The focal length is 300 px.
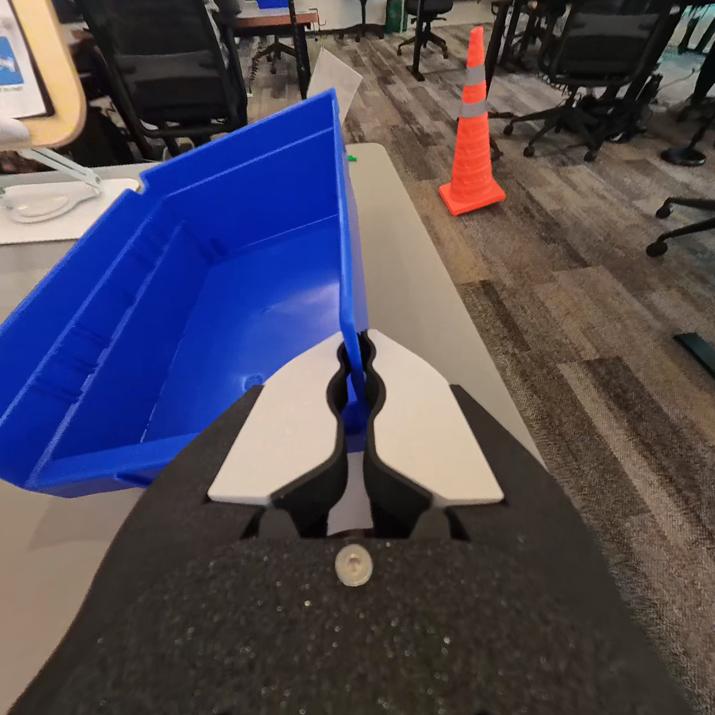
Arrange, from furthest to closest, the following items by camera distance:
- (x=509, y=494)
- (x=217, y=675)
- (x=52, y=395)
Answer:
(x=52, y=395), (x=509, y=494), (x=217, y=675)

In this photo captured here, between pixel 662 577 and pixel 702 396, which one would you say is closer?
pixel 662 577

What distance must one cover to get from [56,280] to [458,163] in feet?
6.163

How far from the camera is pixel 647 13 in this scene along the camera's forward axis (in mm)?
1571

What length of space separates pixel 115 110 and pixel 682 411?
129.73 inches

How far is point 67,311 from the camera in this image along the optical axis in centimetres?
20.1

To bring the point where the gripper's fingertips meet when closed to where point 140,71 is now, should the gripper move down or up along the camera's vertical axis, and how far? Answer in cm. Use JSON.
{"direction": "up", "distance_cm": 121.8}

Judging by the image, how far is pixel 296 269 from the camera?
0.288 meters

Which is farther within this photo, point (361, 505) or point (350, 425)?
point (361, 505)

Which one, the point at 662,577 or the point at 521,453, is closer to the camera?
the point at 521,453

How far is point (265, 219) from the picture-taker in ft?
1.081

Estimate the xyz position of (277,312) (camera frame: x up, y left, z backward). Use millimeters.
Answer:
(39, 69, -258)

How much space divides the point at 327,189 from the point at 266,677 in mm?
350

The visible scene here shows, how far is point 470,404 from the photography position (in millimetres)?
88

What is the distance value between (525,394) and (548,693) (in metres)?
1.175

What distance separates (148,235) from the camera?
10.74 inches

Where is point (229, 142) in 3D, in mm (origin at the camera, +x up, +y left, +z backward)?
(201, 120, -281)

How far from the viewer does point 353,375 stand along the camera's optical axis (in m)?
0.122

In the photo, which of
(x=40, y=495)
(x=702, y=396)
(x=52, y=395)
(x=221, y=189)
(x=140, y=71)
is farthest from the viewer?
(x=140, y=71)

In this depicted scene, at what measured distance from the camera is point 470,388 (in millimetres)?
255

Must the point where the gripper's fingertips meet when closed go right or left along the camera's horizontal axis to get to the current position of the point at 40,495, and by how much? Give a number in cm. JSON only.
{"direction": "left", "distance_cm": 22.6}

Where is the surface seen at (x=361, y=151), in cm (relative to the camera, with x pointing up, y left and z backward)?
(37.3, -0.6, -54.2)

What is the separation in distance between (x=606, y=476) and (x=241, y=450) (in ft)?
3.860

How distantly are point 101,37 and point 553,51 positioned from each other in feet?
7.833

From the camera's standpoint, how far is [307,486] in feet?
0.218

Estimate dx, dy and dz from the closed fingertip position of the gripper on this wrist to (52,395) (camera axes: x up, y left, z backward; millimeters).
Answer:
(-32, 184, -37)

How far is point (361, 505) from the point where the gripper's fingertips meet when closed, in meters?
0.126
